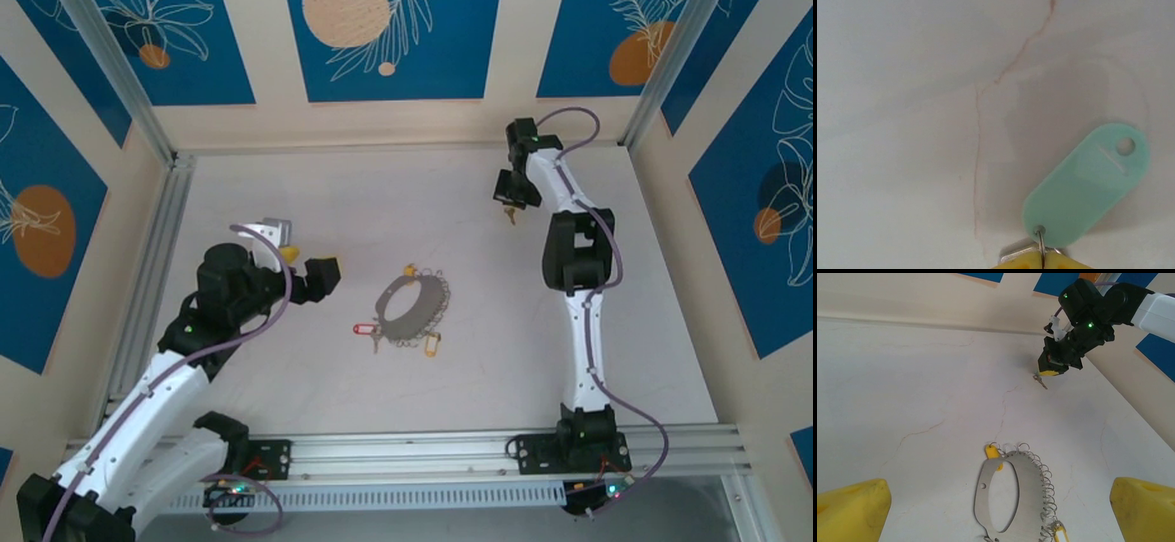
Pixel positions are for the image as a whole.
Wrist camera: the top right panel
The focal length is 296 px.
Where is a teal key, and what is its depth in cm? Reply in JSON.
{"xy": [1087, 183], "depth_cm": 9.8}
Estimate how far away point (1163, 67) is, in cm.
8.9
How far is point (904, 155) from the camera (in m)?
0.100
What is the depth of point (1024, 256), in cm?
8.7
